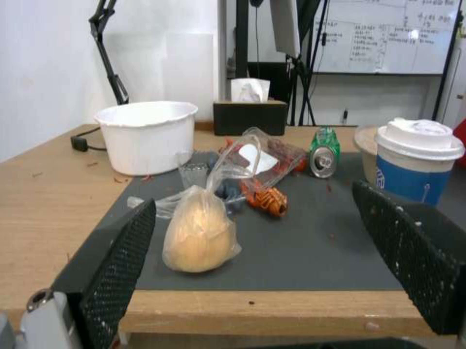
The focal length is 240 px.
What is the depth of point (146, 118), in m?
0.65
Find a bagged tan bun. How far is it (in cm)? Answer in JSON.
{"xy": [198, 237], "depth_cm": 26.5}
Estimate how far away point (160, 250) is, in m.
0.32
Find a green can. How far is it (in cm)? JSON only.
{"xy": [324, 152], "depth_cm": 49.0}
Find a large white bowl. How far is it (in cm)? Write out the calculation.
Location: (145, 133)
Edge pixels: (105, 142), (193, 133)
Span in the image = √((193 − 105)² + (142 − 133)²) = 88 px
True span ≈ 18.5 cm
Depth = focal length × true span ÷ span in the image = 240 × 18.5 ÷ 88 = 50.5 cm
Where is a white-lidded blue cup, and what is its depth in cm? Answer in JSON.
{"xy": [418, 159], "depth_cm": 26.4}
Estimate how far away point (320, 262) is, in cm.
30.2
